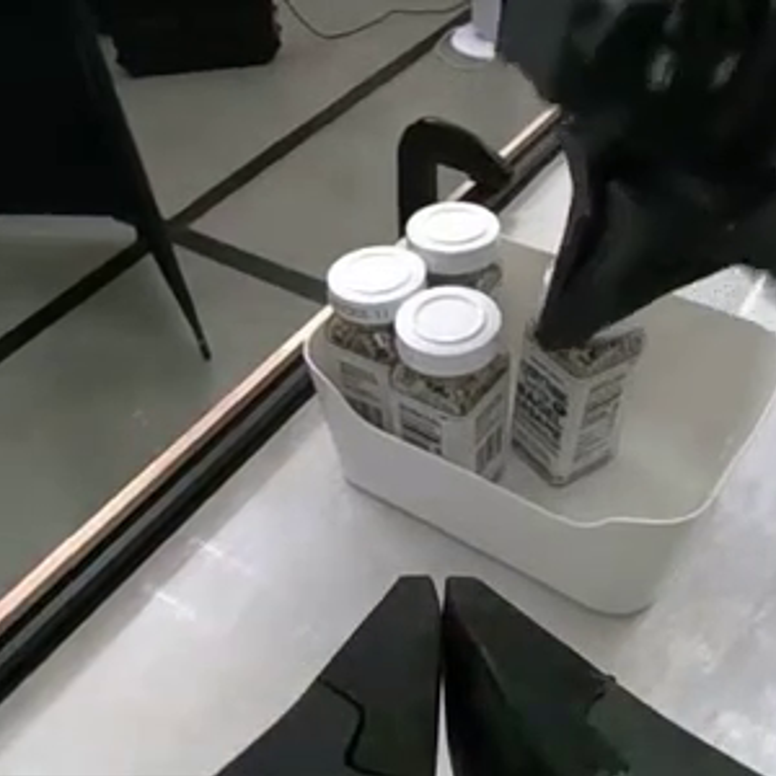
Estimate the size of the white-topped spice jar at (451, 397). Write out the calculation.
Real size ≈ 7.5 cm
Edges: (451, 288), (451, 461)
Apparent size = 461 − 288 = 173 px
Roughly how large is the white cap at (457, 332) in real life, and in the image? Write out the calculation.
Real size ≈ 4.1 cm
Edges: (397, 332), (497, 332)
Apparent size = 497 − 397 = 100 px
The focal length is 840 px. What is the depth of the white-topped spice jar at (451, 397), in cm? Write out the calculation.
Distance = focal length × real size ÷ apparent size = 840 × 7.5 ÷ 173 = 36.4 cm
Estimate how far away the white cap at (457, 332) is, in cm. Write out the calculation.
Distance = focal length × real size ÷ apparent size = 840 × 4.1 ÷ 100 = 34.4 cm
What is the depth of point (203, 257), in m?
2.097
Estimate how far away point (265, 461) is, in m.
0.456
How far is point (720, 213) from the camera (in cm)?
23.9
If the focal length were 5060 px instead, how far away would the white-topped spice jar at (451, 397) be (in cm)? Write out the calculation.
Distance = focal length × real size ÷ apparent size = 5060 × 7.5 ÷ 173 = 219.4 cm
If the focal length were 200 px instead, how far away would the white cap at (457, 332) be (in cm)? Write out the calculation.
Distance = focal length × real size ÷ apparent size = 200 × 4.1 ÷ 100 = 8.2 cm
